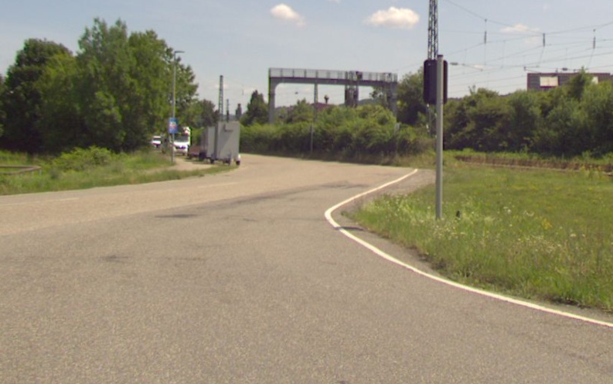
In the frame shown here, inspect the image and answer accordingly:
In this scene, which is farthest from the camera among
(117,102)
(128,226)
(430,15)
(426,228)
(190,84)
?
(190,84)

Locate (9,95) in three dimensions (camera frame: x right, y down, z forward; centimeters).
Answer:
(-2768, -889, 7428)

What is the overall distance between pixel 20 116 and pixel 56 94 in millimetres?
14690

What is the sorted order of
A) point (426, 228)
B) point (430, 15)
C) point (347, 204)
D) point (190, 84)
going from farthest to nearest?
1. point (190, 84)
2. point (430, 15)
3. point (347, 204)
4. point (426, 228)

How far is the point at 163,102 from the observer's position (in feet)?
182

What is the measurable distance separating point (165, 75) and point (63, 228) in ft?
176

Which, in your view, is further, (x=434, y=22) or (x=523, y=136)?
(x=523, y=136)

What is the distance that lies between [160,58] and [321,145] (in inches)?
659

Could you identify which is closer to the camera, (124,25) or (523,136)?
(124,25)

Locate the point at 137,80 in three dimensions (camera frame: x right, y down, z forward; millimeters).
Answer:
(-11845, -7762, 55315)

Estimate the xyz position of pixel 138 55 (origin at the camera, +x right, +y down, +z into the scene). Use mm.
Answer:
(-11929, -9536, 55673)

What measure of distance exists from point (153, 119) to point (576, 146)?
113 ft

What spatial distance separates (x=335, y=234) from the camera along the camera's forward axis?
1247 centimetres

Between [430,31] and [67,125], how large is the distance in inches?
1117

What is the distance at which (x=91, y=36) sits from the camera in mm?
55228

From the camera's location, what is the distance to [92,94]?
54312 millimetres

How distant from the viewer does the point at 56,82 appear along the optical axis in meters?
57.6

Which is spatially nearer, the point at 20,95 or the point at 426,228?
the point at 426,228

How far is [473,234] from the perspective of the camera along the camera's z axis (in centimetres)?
1104

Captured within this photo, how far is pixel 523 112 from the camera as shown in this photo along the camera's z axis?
72.5 meters

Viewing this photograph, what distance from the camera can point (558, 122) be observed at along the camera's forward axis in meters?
72.9

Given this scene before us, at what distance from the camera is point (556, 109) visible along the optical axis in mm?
66942

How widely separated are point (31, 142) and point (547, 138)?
4752cm
